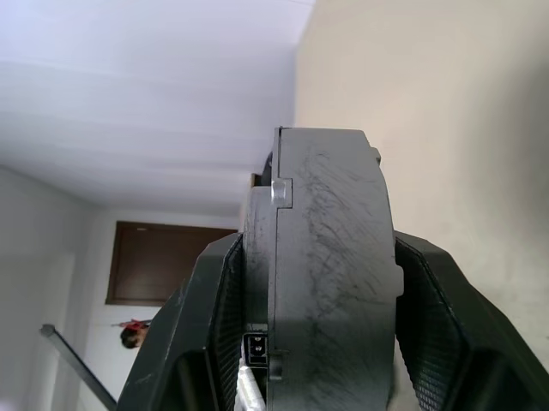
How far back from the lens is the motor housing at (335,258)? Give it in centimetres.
7.4 centimetres
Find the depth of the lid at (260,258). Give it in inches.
3.2 inches
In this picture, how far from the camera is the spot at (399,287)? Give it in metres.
0.071 metres
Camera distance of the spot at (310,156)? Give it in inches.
3.5 inches
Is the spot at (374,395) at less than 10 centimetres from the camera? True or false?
true
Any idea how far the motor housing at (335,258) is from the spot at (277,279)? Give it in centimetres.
1.4 centimetres
